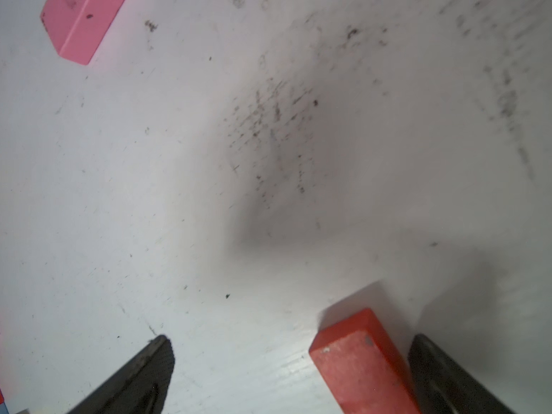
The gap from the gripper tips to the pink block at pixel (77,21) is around 19.6 cm.
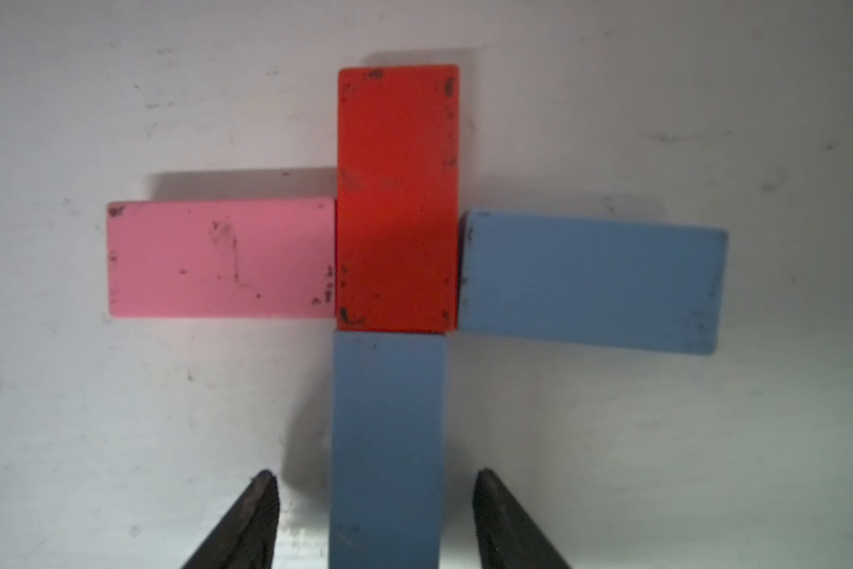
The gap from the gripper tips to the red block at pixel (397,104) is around 9.4 cm.
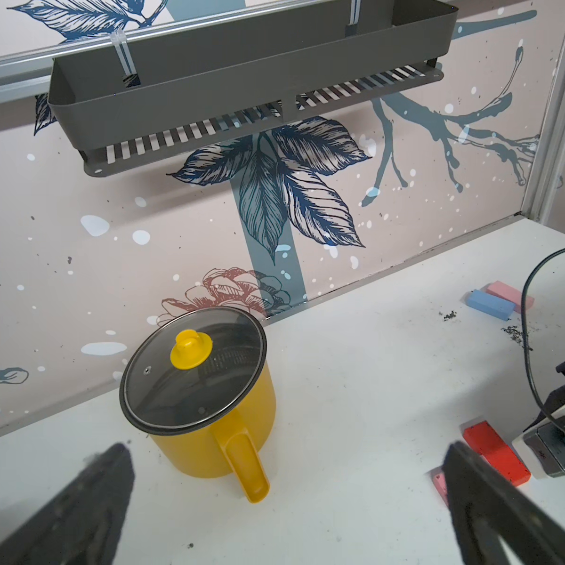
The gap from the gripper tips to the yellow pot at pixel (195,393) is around 26.3 cm.
